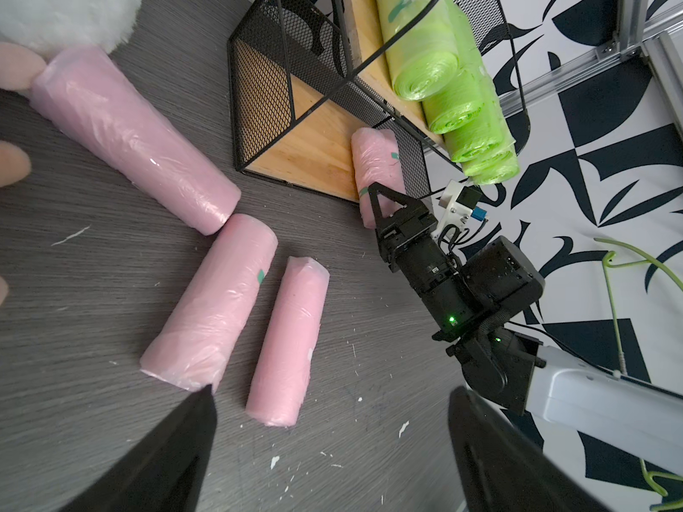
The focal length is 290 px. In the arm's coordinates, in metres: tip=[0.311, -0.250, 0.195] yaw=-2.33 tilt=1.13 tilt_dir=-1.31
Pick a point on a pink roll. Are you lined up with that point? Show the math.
Pink roll: pixel (84, 94)
Where the gripper would land if lowered straight down: (142, 394)
Error right in the picture ≈ -0.086 m
Error up in the picture ≈ 0.159 m
Picture right, in the arm's axes = (cos(yaw), sin(yaw)) = (cos(-2.33), sin(-2.33)) = (-0.688, -0.725)
Picture up, in the arm's axes = (-sin(yaw), cos(yaw)) = (0.725, -0.688)
Move = error right × picture right + error up × picture up = -0.086 × (-0.688, -0.725) + 0.159 × (0.725, -0.688) = (0.174, -0.047) m
Goal = tip + move = (0.311, -0.250) + (0.174, -0.047) = (0.485, -0.297) m
Length of the move = √(0.174² + (-0.047)²) = 0.180 m
Lined up (within 0.02 m)? 0.180 ≥ 0.02, so no
